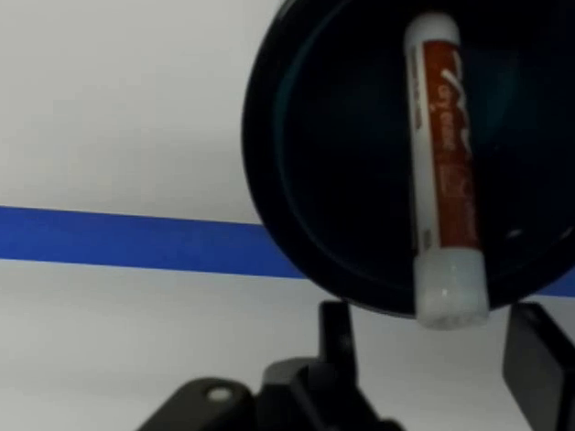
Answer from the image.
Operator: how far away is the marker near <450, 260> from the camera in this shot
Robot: ~16.9 cm.
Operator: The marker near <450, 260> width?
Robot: ~1.6 cm.
